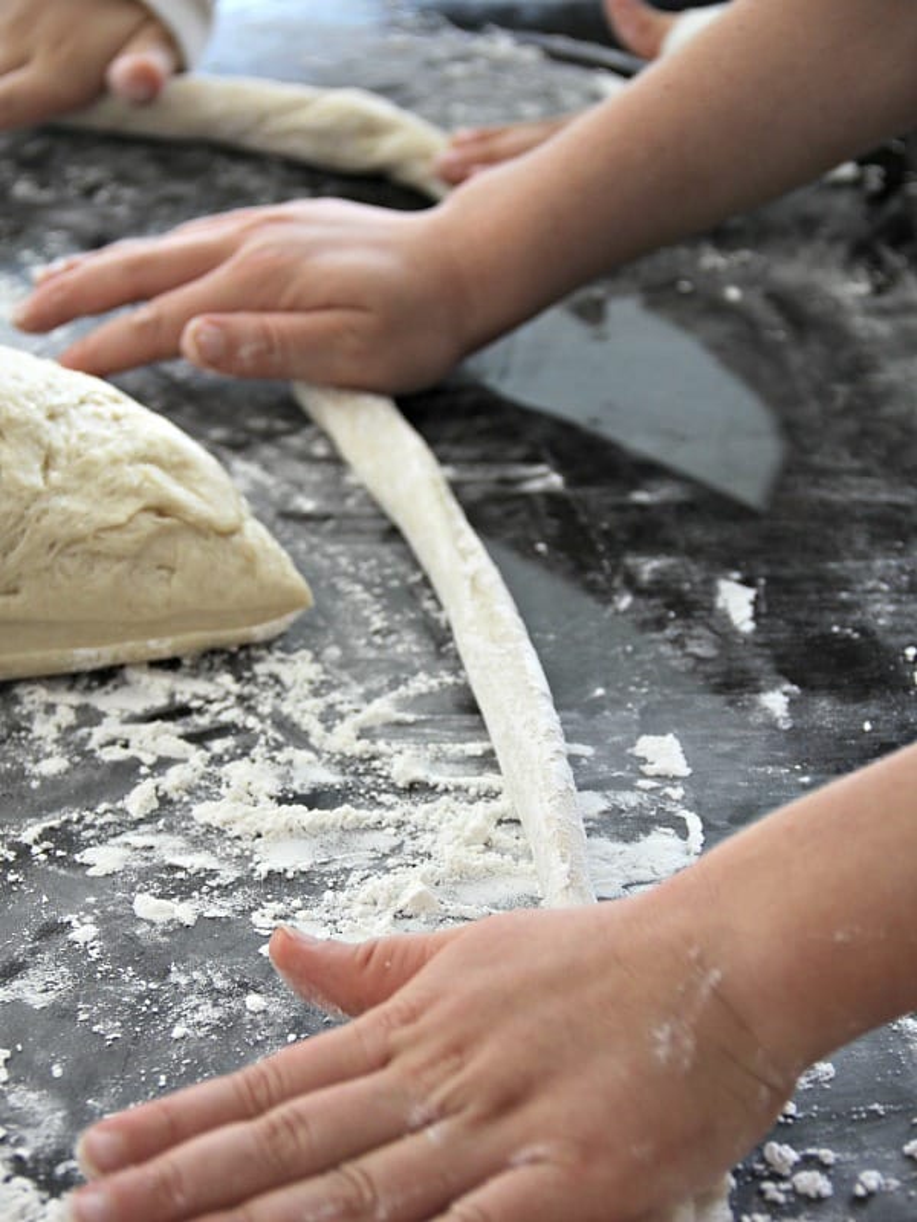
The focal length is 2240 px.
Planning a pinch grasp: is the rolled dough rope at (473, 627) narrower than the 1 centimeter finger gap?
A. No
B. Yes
A. No
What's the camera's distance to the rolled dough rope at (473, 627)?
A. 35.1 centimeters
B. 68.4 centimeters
B. 68.4 centimeters
